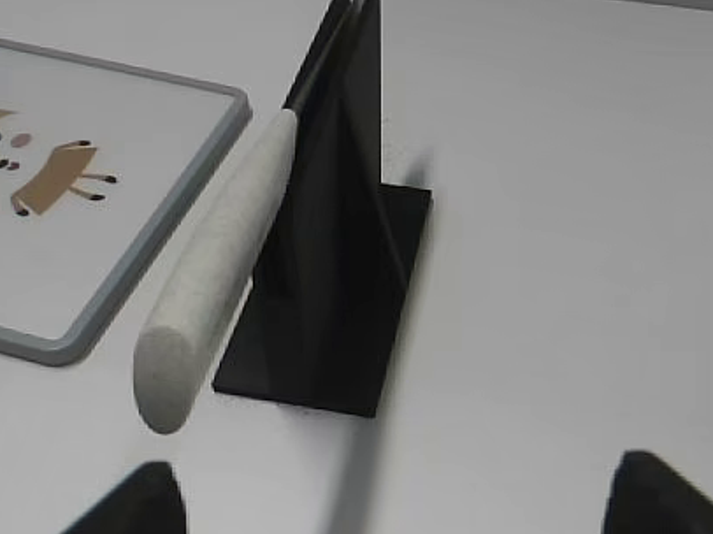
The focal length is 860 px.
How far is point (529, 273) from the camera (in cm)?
45.7
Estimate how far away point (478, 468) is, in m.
0.382
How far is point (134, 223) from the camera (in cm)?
47.4
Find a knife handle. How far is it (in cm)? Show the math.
Pixel: (206, 250)
Opposite edges: (184, 251), (246, 283)
Apparent size = sqrt((246 - 184)^2 + (283 - 251)^2) = 70 px
Real size: about 2.1 cm
Distance from the camera = focal length * real size / apparent size = 860 * 2.1 / 70 = 25.8 cm
